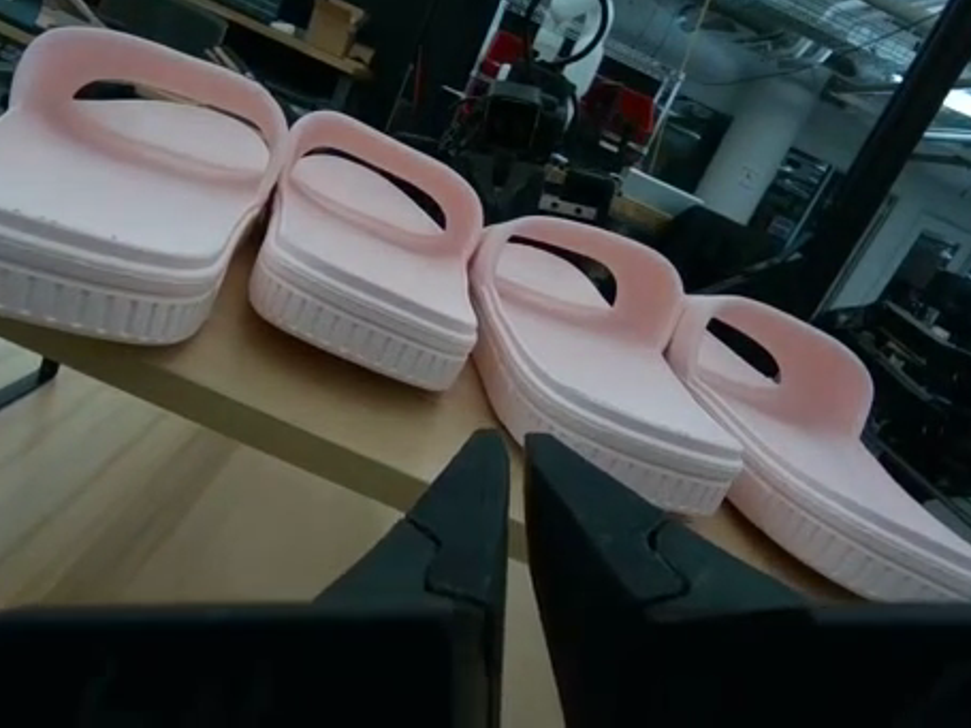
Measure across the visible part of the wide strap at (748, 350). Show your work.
Actual span ≈ 9.6 cm
Edge pixels: (679, 325), (871, 397)
Span in the image = √((871 − 679)² + (397 − 325)²) = 205 px
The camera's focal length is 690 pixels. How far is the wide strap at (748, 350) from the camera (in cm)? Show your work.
Distance = focal length × actual span ÷ span in the image = 690 × 9.6 ÷ 205 = 32.3 cm
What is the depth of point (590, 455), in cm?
21.1
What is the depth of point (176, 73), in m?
0.271
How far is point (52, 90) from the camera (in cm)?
24.5
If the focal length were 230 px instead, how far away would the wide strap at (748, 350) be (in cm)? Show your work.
Distance = focal length × actual span ÷ span in the image = 230 × 9.6 ÷ 205 = 10.8 cm
